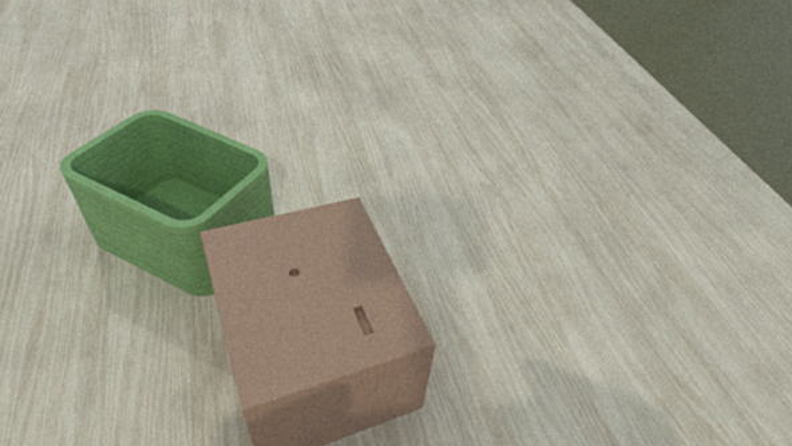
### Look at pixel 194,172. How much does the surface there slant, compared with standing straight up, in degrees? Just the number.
0

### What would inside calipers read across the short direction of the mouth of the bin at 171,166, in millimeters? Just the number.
61

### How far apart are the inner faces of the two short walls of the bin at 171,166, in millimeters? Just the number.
84

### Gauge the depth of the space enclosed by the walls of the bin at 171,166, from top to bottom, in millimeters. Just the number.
51

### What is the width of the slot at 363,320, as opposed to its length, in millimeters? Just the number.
4

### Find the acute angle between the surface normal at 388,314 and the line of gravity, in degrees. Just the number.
0

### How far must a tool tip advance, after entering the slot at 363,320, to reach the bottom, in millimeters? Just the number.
4

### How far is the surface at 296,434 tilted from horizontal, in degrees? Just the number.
90

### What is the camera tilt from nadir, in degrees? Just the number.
45

